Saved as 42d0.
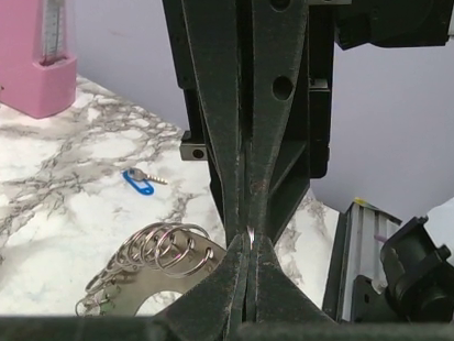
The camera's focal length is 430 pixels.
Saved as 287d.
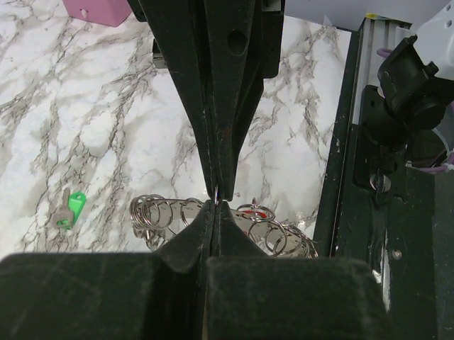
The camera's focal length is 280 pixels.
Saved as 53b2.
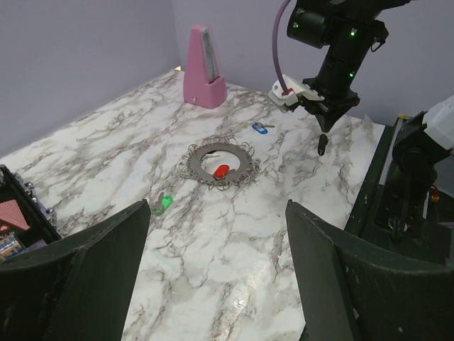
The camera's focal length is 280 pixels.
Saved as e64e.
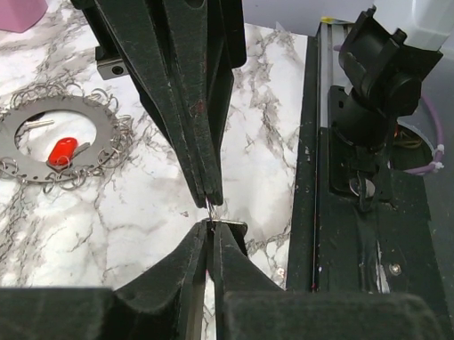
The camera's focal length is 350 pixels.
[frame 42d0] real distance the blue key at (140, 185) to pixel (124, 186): 0.8 inches.
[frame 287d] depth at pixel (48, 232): 13.1 inches.
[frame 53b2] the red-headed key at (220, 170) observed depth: 22.6 inches.
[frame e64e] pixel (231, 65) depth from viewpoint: 7.3 inches.
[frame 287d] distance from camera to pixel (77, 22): 20.3 inches.
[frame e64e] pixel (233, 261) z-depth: 3.9 inches.
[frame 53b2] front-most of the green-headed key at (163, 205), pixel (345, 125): The green-headed key at (163, 205).
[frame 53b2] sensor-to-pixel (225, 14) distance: 32.3 inches.
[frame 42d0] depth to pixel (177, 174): 23.6 inches.
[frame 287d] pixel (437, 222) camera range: 14.5 inches.
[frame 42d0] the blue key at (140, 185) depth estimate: 21.6 inches.
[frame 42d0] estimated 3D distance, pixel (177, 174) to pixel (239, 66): 17.0 inches.
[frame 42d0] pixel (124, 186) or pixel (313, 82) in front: Pixel (313, 82).
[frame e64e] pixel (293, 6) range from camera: 25.3 inches.
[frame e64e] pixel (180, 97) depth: 5.4 inches.
